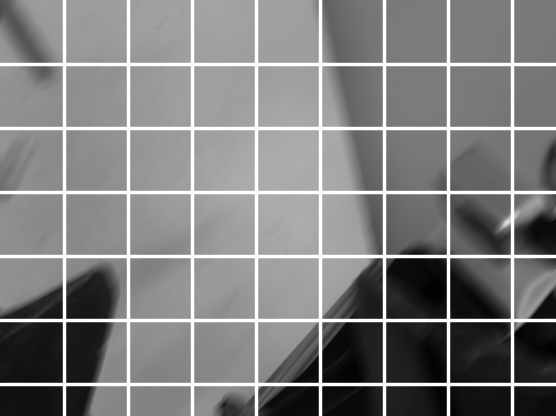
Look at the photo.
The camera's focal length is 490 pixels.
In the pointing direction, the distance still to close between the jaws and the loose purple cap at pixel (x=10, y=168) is 14.2 centimeters.
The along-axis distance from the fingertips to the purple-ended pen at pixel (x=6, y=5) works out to 21.9 centimeters.
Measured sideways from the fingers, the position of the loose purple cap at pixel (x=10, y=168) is 14.8 centimeters left.
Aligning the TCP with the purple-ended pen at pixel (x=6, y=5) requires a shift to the left.
